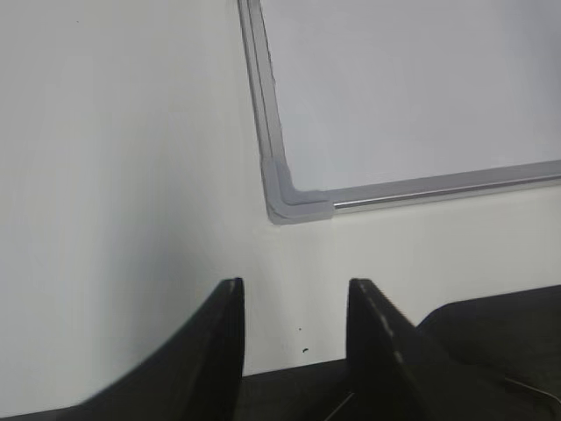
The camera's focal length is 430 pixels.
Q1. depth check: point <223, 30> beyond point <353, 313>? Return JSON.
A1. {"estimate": true}

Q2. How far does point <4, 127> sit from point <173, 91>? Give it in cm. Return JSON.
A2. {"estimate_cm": 13.5}

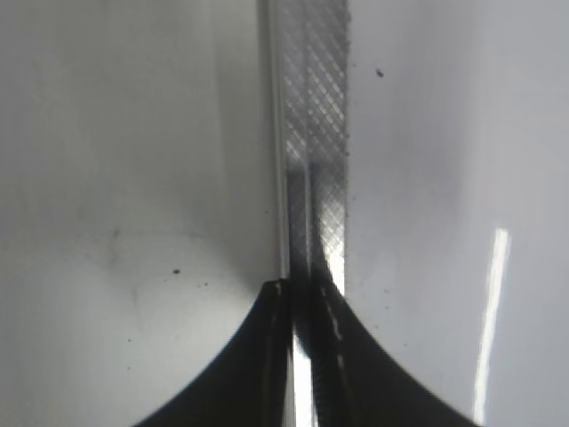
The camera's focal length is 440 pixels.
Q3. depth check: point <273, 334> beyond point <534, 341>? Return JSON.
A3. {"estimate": false}

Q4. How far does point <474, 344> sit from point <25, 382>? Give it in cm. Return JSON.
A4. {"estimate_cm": 14.1}

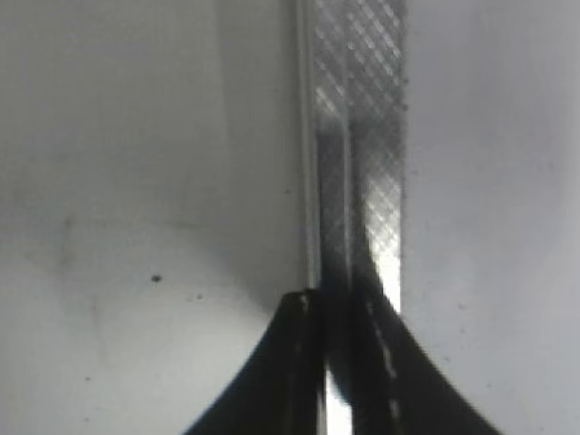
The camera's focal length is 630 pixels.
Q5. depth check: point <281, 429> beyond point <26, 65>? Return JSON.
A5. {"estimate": false}

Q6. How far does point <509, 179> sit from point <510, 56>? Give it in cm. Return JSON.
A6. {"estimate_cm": 2.5}

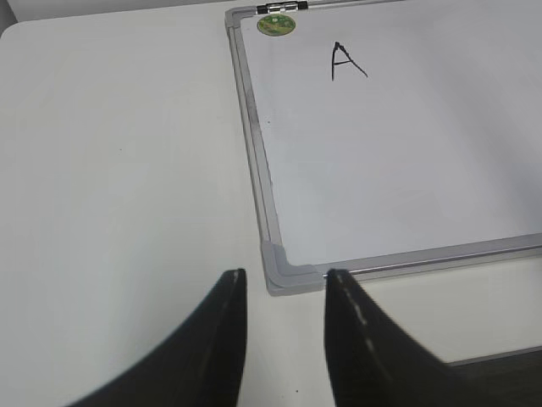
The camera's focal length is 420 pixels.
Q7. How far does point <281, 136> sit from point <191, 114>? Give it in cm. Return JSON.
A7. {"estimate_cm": 11.4}

